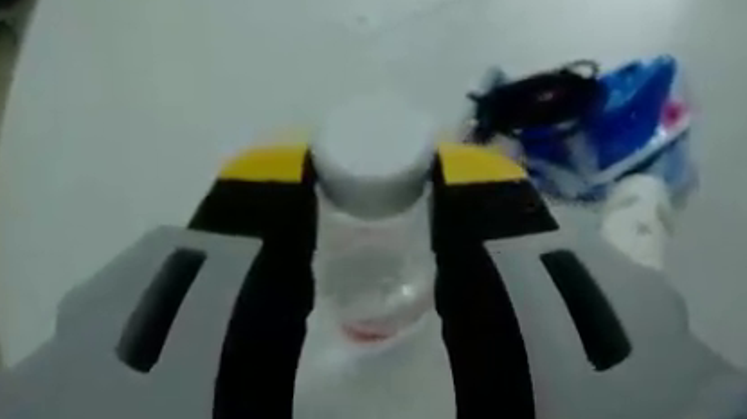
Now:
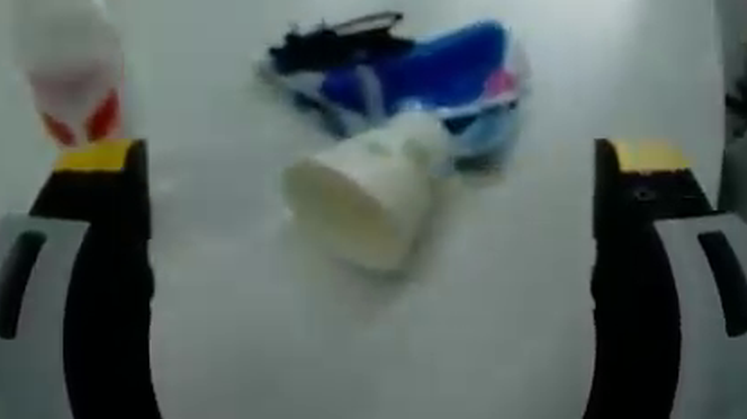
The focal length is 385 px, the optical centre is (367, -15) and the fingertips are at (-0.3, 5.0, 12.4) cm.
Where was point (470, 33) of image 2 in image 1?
[650, 74]
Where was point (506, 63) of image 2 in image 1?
[673, 92]
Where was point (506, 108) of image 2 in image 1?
[682, 136]
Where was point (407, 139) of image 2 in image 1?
[655, 207]
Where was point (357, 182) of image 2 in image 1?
[647, 268]
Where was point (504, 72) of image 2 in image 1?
[673, 101]
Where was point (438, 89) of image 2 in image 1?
[628, 130]
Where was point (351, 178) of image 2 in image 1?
[643, 267]
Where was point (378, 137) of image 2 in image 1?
[637, 215]
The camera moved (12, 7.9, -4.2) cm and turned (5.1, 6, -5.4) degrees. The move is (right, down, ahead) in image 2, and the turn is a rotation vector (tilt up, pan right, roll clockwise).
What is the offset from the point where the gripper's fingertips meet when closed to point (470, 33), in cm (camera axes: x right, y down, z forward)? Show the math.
In image 1: (650, 74)
Lens distortion: too large to triangulate
Depth ≈ 31.5 cm
Right of the camera ≈ 8.7 cm
Down from the camera ≈ 4.1 cm
From the fingertips = (right, down, depth) − fingertips = (8.7, 4.1, 31.5) − (-0.3, 5.0, 12.4) = (9.0, -0.9, 19.1) cm
Would closing now pinch that exact spot? no
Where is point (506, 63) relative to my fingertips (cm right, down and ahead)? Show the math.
In image 1: (673, 92)
Lens distortion: too large to triangulate
Depth ≈ 32.0 cm
Right of the camera ≈ 12.4 cm
Down from the camera ≈ 7.0 cm
From the fingertips = (right, down, depth) − fingertips = (12.4, 7.0, 32.0) − (-0.3, 5.0, 12.4) = (12.7, 2.0, 19.6) cm
Would closing now pinch that exact spot? no
